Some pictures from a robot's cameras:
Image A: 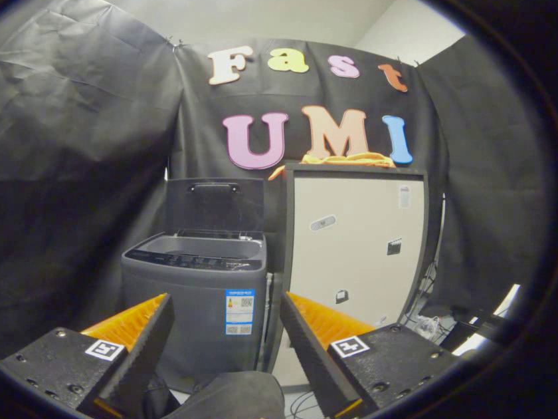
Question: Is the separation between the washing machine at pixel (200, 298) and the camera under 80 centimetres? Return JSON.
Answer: {"answer": true}

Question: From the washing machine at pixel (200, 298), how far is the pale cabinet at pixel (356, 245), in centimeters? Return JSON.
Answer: {"answer_cm": 36.2}

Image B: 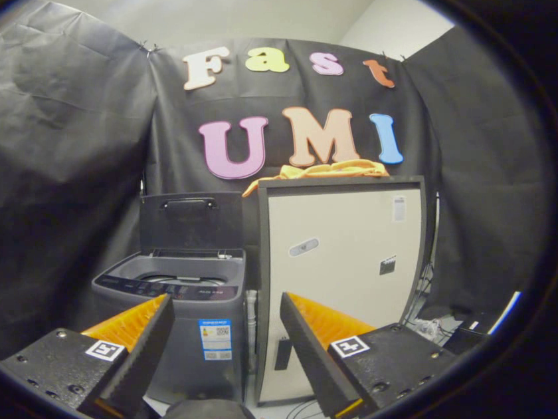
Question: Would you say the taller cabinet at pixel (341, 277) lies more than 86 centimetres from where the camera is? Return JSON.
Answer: {"answer": false}

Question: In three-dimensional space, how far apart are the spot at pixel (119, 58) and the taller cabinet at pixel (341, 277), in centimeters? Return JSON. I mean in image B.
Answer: {"answer_cm": 123.6}

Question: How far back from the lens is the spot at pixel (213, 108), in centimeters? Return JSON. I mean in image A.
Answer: {"answer_cm": 92.9}

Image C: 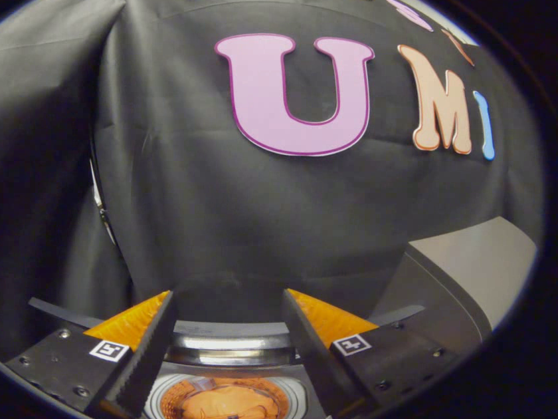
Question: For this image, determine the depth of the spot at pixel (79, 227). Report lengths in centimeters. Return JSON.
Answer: {"answer_cm": 24.1}

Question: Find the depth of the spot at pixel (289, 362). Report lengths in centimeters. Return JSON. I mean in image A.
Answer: {"answer_cm": 44.9}

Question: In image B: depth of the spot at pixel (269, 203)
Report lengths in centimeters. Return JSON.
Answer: {"answer_cm": 36.5}

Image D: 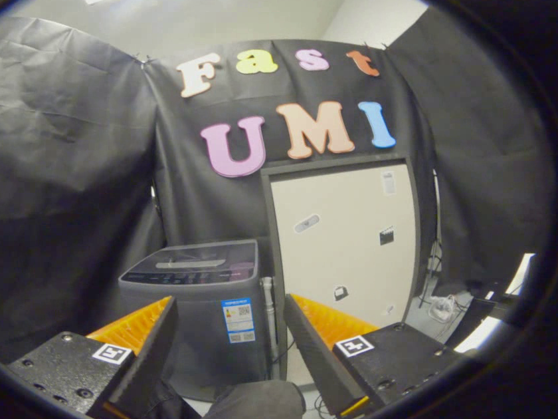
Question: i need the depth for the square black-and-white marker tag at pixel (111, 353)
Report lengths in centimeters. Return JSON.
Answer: {"answer_cm": 4.8}

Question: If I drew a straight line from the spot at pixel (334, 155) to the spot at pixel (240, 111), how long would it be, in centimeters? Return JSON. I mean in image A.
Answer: {"answer_cm": 50.4}

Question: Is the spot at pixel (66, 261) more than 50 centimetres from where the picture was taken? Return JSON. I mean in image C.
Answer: {"answer": false}

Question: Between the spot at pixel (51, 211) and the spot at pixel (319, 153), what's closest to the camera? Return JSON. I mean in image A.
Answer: {"answer": "spot at pixel (51, 211)"}

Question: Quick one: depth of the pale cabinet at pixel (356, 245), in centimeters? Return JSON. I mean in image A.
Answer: {"answer_cm": 45.2}

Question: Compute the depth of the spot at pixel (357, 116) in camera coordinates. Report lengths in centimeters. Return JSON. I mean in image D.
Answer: {"answer_cm": 89.7}

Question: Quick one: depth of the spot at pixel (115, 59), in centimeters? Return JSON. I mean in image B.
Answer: {"answer_cm": 51.2}

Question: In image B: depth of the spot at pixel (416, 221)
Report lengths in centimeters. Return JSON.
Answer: {"answer_cm": 41.6}

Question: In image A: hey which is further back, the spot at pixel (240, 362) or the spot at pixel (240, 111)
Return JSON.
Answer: {"answer": "spot at pixel (240, 111)"}

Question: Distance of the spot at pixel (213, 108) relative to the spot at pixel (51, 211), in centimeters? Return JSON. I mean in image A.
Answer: {"answer_cm": 88.5}

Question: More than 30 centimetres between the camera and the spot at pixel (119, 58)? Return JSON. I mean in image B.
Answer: {"answer": true}

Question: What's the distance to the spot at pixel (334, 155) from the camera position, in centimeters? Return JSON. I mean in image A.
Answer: {"answer_cm": 95.4}

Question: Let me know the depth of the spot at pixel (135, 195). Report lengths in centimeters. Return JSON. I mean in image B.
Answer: {"answer_cm": 71.6}

